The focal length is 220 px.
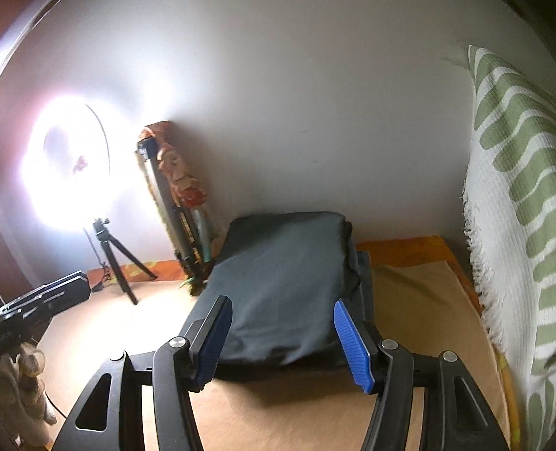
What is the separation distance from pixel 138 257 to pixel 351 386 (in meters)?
0.58

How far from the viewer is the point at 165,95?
0.32m

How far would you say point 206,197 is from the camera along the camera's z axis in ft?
1.41

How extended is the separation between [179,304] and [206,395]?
0.20 m

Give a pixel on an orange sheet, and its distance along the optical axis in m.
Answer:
[404, 250], 0.368 m

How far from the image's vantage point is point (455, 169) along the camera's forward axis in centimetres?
32.5

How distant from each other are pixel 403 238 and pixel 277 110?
359mm

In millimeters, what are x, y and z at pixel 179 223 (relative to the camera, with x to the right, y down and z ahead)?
(-186, -7, 389)

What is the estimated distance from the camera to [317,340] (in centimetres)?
19.7

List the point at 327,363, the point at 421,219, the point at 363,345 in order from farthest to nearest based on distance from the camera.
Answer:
the point at 421,219 > the point at 327,363 > the point at 363,345

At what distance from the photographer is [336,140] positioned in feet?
1.14

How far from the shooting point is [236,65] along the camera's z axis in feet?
0.97

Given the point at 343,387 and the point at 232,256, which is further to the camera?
the point at 232,256

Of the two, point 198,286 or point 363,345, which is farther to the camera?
point 198,286

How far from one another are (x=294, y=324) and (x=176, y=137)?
0.38 m

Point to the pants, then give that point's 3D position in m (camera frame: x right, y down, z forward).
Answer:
[286, 284], at (0.010, 0.074, 0.269)

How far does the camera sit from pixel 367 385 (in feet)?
0.19

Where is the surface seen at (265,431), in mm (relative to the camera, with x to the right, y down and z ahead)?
(-15, 221, 161)

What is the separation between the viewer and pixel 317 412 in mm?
171
